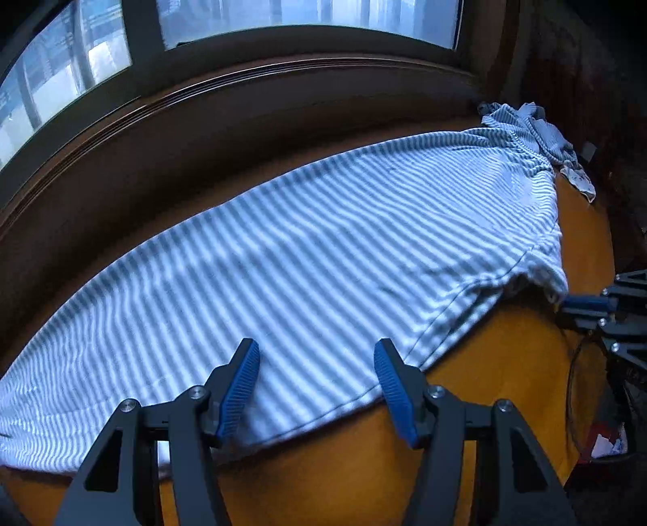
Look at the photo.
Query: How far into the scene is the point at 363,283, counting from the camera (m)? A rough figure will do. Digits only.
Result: 0.15
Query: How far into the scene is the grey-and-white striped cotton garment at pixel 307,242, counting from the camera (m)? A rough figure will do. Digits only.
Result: 0.16
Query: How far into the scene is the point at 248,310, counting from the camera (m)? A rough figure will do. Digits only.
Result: 0.14
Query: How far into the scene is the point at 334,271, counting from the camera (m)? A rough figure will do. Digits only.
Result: 0.15
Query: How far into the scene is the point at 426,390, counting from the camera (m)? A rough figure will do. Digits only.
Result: 0.08
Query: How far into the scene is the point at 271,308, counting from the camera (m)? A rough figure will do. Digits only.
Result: 0.14
